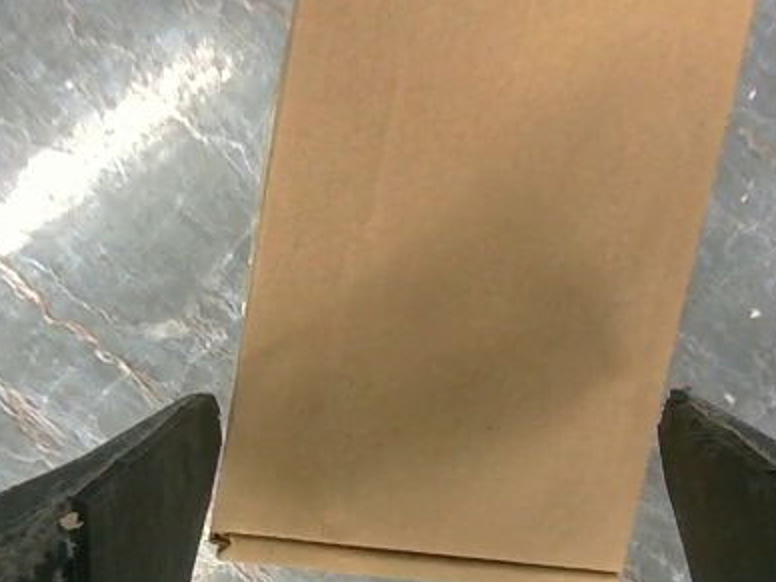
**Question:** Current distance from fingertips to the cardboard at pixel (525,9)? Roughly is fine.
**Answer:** Roughly 3 inches.

